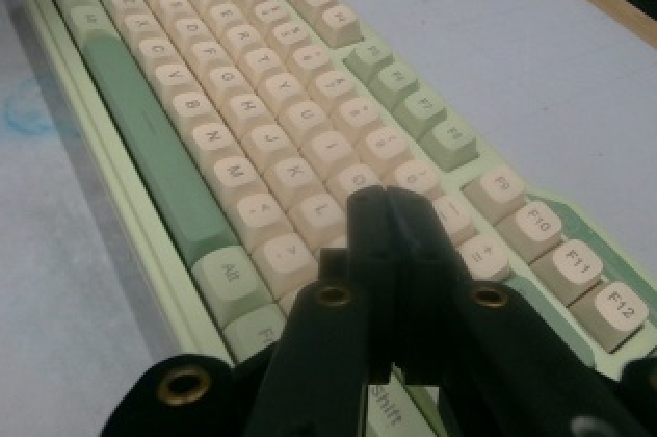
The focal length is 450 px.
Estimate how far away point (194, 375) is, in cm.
6.1
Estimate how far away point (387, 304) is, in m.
0.08
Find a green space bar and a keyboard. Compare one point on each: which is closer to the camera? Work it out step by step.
Green space bar: at (192, 215), depth ≈ 14.8 cm
Keyboard: at (252, 107), depth ≈ 18.1 cm
Compare the depths: 14.8 < 18.1
Answer: green space bar
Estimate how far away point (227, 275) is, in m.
0.14
